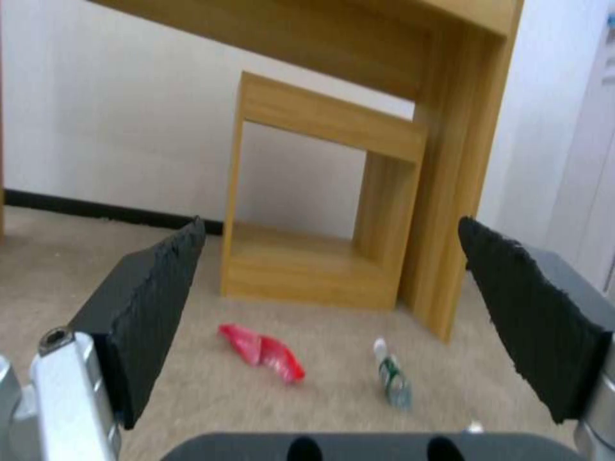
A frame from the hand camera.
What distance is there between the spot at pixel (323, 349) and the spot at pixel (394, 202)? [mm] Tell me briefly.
Approximately 507 mm.

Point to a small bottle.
(392, 378)

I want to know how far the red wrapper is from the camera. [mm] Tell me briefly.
Maybe 682 mm.

